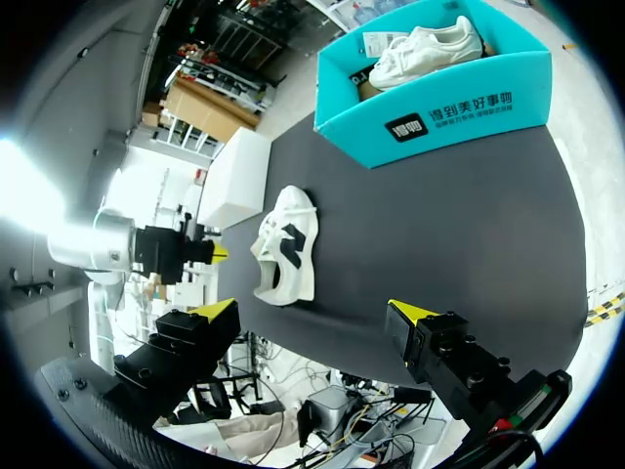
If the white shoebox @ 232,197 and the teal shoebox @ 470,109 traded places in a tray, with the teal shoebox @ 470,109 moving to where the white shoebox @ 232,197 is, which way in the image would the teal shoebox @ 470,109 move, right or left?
left
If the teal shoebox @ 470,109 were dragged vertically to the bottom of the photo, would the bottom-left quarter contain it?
no
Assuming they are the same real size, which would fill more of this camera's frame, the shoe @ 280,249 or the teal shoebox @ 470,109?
the teal shoebox
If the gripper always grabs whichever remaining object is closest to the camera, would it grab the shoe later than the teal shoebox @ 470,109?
yes
